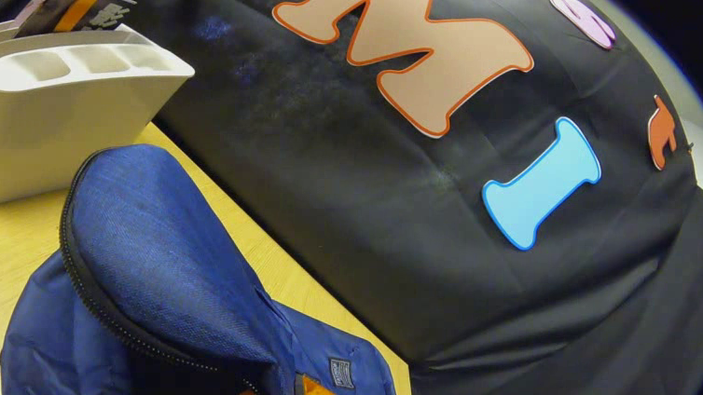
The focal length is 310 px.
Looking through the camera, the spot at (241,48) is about 42 cm away.
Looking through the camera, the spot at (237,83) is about 43 cm away.
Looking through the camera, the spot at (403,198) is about 47 cm away.
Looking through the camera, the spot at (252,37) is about 41 cm away.
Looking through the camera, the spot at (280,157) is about 46 cm away.
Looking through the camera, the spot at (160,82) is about 23 cm away.
